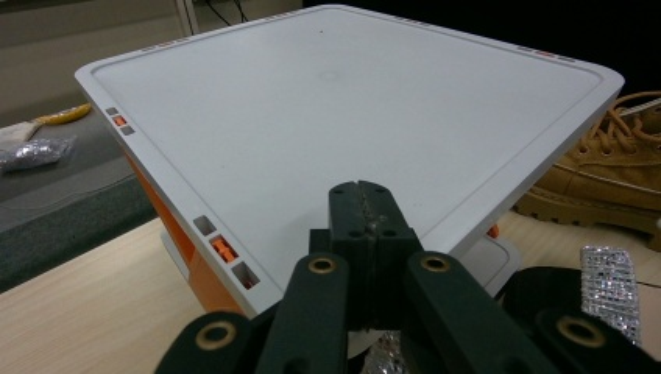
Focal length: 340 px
The camera is separated from the white lid at (328, 94) by 192 millimetres.
From the viewpoint of this photo, pixel (359, 306) is 78 millimetres away.
Looking through the camera, pixel (130, 139) is about 156 millimetres away.
Between pixel (518, 312) and pixel (21, 136), the lens is nearest to pixel (518, 312).
Relative to the camera, pixel (117, 91) sits at a depth of 199 millimetres.
Along the camera's viewing axis, pixel (222, 261) is 104 millimetres out.
In this image, the depth of pixel (153, 335) is roughly 262 millimetres.
